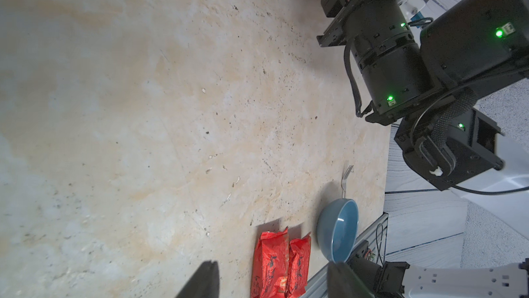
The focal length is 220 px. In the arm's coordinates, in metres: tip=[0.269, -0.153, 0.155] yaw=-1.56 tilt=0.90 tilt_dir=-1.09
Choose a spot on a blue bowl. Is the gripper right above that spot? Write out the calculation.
Blue bowl: pixel (333, 230)
Where the gripper would land: (144, 193)
Offset right in the image ≈ 0.279 m
Offset up in the image ≈ -0.120 m
Image right, in the arm's axes = (cos(yaw), sin(yaw)) = (cos(-1.56), sin(-1.56)) = (0.011, -1.000)
Image up, in the arm's axes = (-sin(yaw), cos(yaw)) = (1.000, 0.011)
Move = offset right * image right + offset up * image up = 0.279 * (0.011, -1.000) + (-0.120) * (1.000, 0.011) = (-0.117, -0.280) m
Target = tip + move = (0.269, -0.153) + (-0.117, -0.280) = (0.152, -0.433) m
Length of the move = sqrt((-0.117)^2 + (-0.280)^2) = 0.303 m
Lined up (within 0.02 m)? 0.303 >= 0.02, so no
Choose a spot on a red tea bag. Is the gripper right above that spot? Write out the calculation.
Red tea bag: pixel (271, 249)
Where the gripper would land: (144, 193)
Offset right in the image ≈ 0.146 m
Offset up in the image ≈ -0.105 m
Image right, in the arm's axes = (cos(yaw), sin(yaw)) = (cos(-1.56), sin(-1.56)) = (0.011, -1.000)
Image up, in the arm's axes = (-sin(yaw), cos(yaw)) = (1.000, 0.011)
Move = offset right * image right + offset up * image up = 0.146 * (0.011, -1.000) + (-0.105) * (1.000, 0.011) = (-0.103, -0.147) m
Target = tip + move = (0.269, -0.153) + (-0.103, -0.147) = (0.166, -0.300) m
Length of the move = sqrt((-0.103)^2 + (-0.147)^2) = 0.179 m
Lined up (within 0.02 m)? 0.179 >= 0.02, so no
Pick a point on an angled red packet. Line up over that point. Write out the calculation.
Angled red packet: pixel (300, 245)
Where the gripper would land: (144, 193)
Offset right in the image ≈ 0.210 m
Offset up in the image ≈ -0.124 m
Image right, in the arm's axes = (cos(yaw), sin(yaw)) = (cos(-1.56), sin(-1.56)) = (0.011, -1.000)
Image up, in the arm's axes = (-sin(yaw), cos(yaw)) = (1.000, 0.011)
Move = offset right * image right + offset up * image up = 0.210 * (0.011, -1.000) + (-0.124) * (1.000, 0.011) = (-0.122, -0.211) m
Target = tip + move = (0.269, -0.153) + (-0.122, -0.211) = (0.147, -0.364) m
Length of the move = sqrt((-0.122)^2 + (-0.211)^2) = 0.244 m
Lined up already (within 0.02 m)? 0.244 >= 0.02, so no
